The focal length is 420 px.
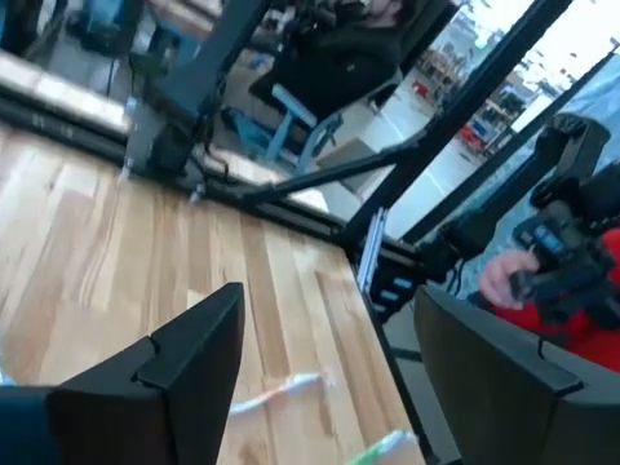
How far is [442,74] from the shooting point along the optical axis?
4.66m

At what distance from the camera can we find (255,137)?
2.16m

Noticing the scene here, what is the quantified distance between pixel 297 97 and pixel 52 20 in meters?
1.39

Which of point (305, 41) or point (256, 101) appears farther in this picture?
point (256, 101)

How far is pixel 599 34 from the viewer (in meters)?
3.87

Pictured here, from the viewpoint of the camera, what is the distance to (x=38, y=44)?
1.98m

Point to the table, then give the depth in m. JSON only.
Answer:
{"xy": [320, 349], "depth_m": 0.567}

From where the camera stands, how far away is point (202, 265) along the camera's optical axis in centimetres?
55.2

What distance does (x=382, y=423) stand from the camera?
20.96 inches

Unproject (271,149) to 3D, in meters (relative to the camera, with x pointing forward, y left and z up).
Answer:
(2.187, 0.201, 0.434)

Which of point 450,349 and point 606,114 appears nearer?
point 450,349

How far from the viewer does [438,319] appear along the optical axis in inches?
3.62

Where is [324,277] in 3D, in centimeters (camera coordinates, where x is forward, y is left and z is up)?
(70.1, -2.4, -7.5)

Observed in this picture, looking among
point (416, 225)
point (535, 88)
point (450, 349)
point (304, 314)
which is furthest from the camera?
point (535, 88)

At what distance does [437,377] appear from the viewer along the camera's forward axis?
0.306 ft

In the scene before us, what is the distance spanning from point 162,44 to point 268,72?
91.6 centimetres

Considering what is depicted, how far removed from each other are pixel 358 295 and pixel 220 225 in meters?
0.26

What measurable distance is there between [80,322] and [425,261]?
28.33 inches
